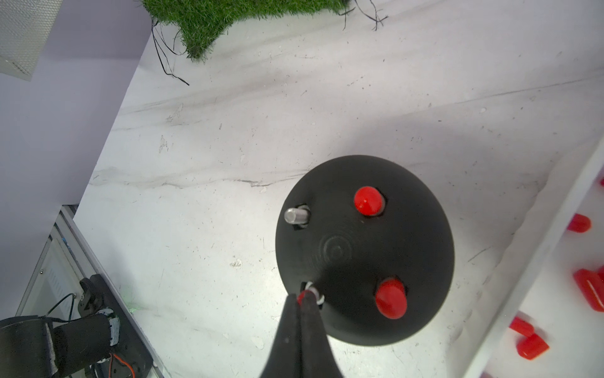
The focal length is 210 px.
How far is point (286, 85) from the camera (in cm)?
27.6
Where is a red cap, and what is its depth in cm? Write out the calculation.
Location: (391, 298)
Edges: (375, 302), (405, 296)
Size in pixels = sqrt((405 - 375)^2 + (302 - 296)^2) = 31 px
Actual size: about 1.2 cm
Distance = focal length * actual size / size in pixels = 210 * 1.2 / 31 = 8.1 cm
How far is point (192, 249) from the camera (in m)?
0.30
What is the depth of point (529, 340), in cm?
15.1
